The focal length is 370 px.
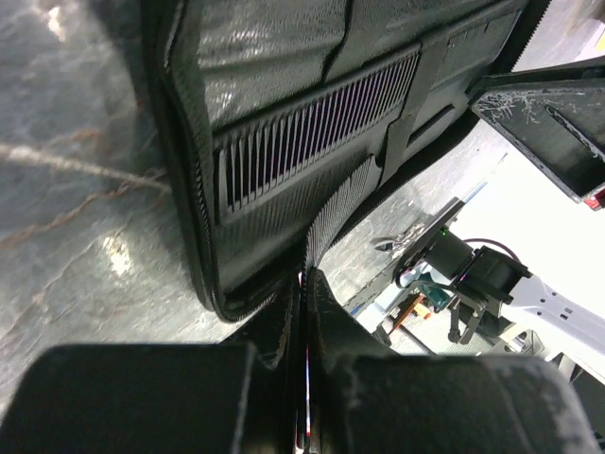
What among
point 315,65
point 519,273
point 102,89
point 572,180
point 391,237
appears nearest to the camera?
point 102,89

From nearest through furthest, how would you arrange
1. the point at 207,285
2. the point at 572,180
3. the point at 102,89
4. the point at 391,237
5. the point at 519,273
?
the point at 102,89 → the point at 207,285 → the point at 572,180 → the point at 391,237 → the point at 519,273

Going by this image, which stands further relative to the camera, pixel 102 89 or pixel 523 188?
pixel 523 188

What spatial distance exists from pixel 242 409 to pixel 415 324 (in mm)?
3825

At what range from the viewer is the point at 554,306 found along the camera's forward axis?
0.477 meters

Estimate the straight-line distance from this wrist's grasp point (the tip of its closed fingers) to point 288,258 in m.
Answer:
0.019

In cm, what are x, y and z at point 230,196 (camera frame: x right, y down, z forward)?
(-2.1, -0.9, 10.0)

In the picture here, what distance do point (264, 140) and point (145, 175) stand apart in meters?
0.031

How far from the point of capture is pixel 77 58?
60 mm

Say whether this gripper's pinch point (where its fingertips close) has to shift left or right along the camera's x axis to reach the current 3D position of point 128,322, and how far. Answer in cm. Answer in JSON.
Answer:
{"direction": "left", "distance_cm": 5.7}

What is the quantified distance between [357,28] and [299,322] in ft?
0.252

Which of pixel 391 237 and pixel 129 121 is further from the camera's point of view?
pixel 391 237

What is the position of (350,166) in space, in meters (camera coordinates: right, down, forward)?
(0.017, -0.025, 0.153)

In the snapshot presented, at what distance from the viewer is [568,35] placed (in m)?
0.395

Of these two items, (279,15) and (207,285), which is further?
(207,285)

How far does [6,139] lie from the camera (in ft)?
0.197

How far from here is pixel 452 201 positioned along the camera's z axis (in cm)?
56.6

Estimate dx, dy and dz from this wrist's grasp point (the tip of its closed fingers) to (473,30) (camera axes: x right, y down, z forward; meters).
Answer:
(0.071, -0.102, 0.005)

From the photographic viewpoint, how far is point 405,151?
189 mm

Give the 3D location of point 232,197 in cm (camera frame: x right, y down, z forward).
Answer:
(-2.1, -0.9, 10.1)

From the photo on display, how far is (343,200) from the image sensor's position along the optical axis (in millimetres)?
163

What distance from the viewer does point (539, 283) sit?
49.9 centimetres

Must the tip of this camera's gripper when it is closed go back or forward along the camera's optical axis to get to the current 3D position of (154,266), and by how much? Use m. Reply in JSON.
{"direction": "back", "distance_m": 0.037}

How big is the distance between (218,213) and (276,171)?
2.2 centimetres

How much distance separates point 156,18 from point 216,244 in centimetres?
6.3

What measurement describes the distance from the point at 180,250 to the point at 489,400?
103mm

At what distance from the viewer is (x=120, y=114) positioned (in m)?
0.072
